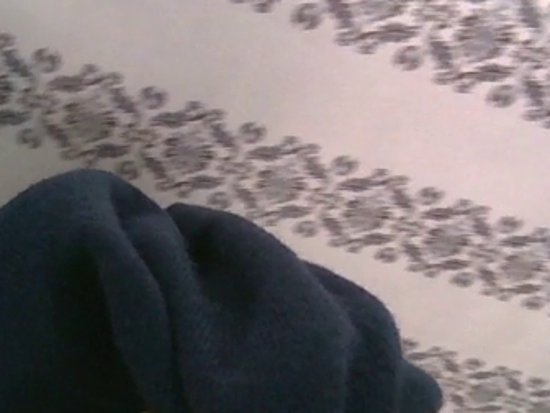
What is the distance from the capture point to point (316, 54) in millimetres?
342

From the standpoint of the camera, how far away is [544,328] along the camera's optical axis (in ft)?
1.577

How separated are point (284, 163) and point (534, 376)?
0.290 meters

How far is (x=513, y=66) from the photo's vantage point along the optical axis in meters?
0.343

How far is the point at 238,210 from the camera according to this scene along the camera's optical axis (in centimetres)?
41.4

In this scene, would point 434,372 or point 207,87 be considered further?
point 434,372

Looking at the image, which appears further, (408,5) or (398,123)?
(398,123)

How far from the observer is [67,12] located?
331 millimetres

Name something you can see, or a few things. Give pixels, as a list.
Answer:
- dark navy t-shirt (182, 335)

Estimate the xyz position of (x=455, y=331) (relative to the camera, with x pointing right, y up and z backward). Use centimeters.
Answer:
(13.6, -9.4, -48.5)

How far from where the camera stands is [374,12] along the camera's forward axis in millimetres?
325

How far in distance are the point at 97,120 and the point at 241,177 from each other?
92 millimetres

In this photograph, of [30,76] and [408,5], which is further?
[30,76]

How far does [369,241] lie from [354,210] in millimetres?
29

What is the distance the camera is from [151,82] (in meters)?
0.356

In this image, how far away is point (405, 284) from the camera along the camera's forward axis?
0.455 m

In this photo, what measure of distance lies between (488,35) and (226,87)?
0.143m

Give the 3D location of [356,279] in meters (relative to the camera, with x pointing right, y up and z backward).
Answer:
(0.057, -0.050, -0.452)
